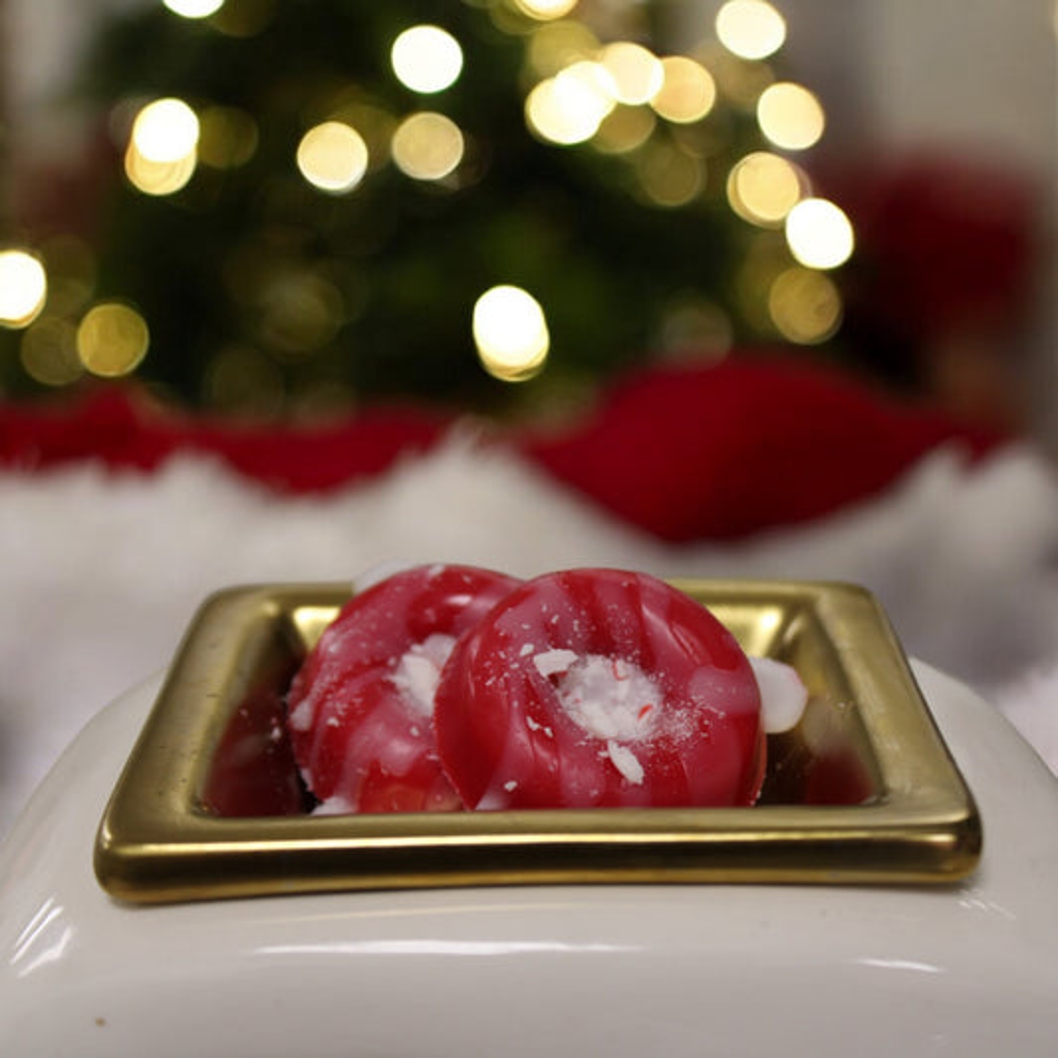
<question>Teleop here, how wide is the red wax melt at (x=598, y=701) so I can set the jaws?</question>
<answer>3.7 centimetres</answer>
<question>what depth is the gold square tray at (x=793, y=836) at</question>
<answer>23.0 centimetres</answer>
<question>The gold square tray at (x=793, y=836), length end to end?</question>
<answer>9.3 centimetres</answer>
